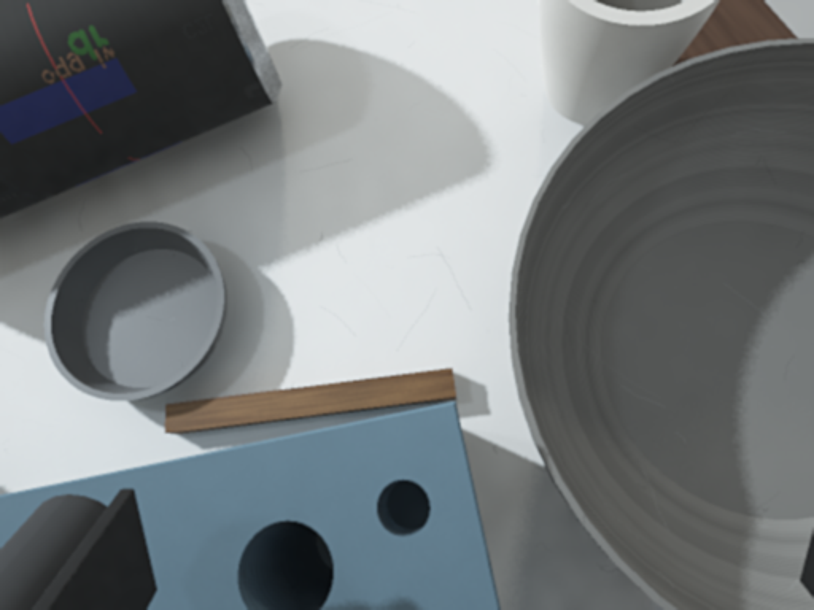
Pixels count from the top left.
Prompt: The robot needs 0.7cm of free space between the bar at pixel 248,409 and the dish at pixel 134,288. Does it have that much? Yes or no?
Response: no

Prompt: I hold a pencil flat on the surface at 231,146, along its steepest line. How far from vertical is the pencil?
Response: approximately 90 degrees

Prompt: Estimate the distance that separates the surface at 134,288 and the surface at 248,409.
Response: approximately 5.5cm

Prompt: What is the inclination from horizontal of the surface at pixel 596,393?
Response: approximately 36 degrees

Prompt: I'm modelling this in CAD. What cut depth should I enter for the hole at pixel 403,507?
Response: approximately 1.5cm

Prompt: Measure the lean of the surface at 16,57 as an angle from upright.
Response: approximately 66 degrees

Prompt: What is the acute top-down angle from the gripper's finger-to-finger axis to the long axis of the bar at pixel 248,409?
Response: approximately 5 degrees

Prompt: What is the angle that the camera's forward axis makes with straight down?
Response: approximately 17 degrees

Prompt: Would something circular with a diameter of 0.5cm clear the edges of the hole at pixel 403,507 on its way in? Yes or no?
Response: yes

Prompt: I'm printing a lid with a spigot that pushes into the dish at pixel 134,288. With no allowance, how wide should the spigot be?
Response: approximately 4.9cm

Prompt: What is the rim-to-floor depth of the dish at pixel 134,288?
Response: approximately 1.0cm

